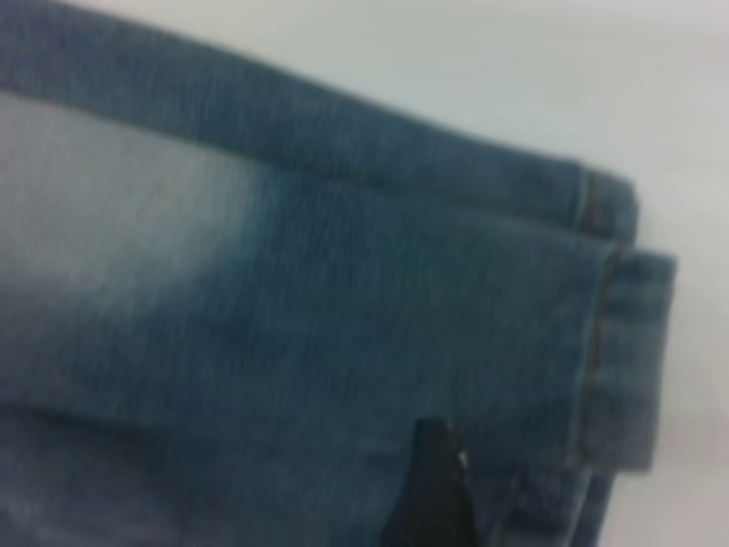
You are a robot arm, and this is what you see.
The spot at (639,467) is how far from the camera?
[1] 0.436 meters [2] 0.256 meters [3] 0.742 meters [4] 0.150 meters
2
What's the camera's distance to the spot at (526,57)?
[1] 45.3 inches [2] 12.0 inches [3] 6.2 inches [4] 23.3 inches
2
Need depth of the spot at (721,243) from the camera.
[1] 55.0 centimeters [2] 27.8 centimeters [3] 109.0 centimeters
2
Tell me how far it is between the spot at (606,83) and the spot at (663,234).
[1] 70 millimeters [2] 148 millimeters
1
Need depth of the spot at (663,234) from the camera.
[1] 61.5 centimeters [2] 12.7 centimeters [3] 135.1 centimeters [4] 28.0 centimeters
4
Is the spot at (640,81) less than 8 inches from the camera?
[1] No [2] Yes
1
